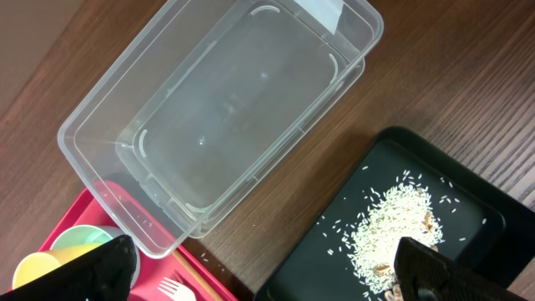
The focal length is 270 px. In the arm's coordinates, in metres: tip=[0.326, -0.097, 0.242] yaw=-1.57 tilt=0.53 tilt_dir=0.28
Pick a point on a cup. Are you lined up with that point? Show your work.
Cup: pixel (39, 262)
Spot straight below the gripper: (298, 193)
Gap right in the picture ≈ -0.285 m
Gap up in the picture ≈ -0.077 m
Picture right, in the arm's axes = (cos(yaw), sin(yaw)) = (cos(-1.57), sin(-1.57)) = (0.001, -1.000)
Picture up, in the arm's axes = (-sin(yaw), cos(yaw)) = (1.000, 0.001)
Move = gap right × picture right + gap up × picture up = -0.285 × (0.001, -1.000) + (-0.077) × (1.000, 0.001) = (-0.077, 0.285) m
Target = tip + move = (0.326, -0.097) + (-0.077, 0.285) = (0.249, 0.188) m
Distance to move = √((-0.077)² + 0.285²) = 0.295 m
Lined up (within 0.02 m)? 0.295 ≥ 0.02, so no
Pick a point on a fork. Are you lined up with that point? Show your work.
Fork: pixel (171, 288)
Spot straight below the gripper: (298, 193)
Gap right in the picture ≈ -0.168 m
Gap up in the picture ≈ -0.129 m
Picture right, in the arm's axes = (cos(yaw), sin(yaw)) = (cos(-1.57), sin(-1.57)) = (0.001, -1.000)
Picture up, in the arm's axes = (-sin(yaw), cos(yaw)) = (1.000, 0.001)
Move = gap right × picture right + gap up × picture up = -0.168 × (0.001, -1.000) + (-0.129) × (1.000, 0.001) = (-0.129, 0.168) m
Target = tip + move = (0.326, -0.097) + (-0.129, 0.168) = (0.197, 0.071) m
Distance to move = √((-0.129)² + 0.168²) = 0.212 m
Lined up (within 0.02 m)? 0.212 ≥ 0.02, so no
